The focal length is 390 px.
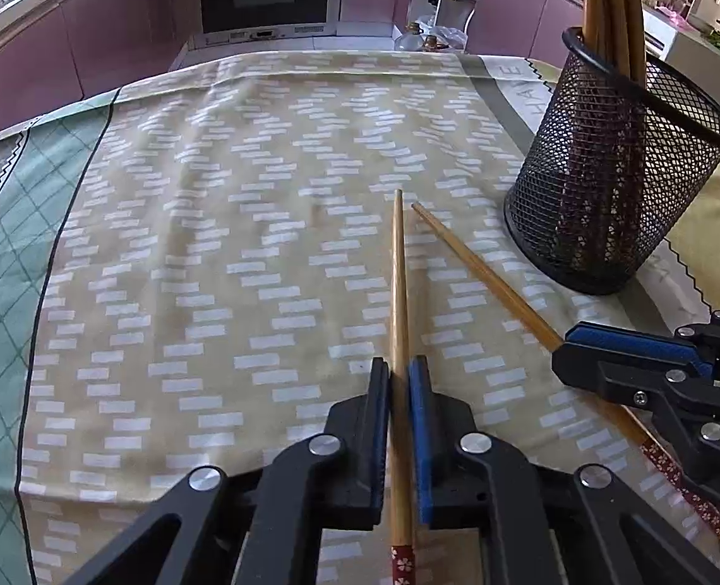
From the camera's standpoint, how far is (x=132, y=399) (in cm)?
12.0

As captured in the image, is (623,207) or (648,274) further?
(648,274)

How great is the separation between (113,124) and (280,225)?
0.538 feet

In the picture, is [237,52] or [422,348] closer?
[422,348]

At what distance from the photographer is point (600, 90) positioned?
0.325 feet

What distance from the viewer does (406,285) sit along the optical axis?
0.509 feet

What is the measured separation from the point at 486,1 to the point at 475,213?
4.144ft

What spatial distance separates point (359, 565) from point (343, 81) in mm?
271

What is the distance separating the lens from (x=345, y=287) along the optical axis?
153 mm

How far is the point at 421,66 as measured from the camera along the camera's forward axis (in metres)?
0.260

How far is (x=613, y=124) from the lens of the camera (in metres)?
0.102

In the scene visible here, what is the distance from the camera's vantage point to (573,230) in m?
0.141

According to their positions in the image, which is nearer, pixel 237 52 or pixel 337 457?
pixel 337 457

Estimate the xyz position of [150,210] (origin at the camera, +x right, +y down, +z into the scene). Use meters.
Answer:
(-0.104, -0.039, 0.169)

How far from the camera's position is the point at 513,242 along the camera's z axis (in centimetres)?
17.2

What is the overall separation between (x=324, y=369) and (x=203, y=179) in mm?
118

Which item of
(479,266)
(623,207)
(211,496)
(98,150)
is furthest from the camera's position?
(98,150)

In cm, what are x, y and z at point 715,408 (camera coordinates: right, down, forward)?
(9.2, 3.3, 6.6)

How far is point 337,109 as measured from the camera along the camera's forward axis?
22.3cm

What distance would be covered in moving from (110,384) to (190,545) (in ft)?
0.308

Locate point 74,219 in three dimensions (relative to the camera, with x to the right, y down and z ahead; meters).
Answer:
(-0.152, -0.035, 0.162)

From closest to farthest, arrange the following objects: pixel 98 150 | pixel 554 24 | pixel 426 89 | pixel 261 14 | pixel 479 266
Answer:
pixel 479 266 → pixel 98 150 → pixel 426 89 → pixel 554 24 → pixel 261 14
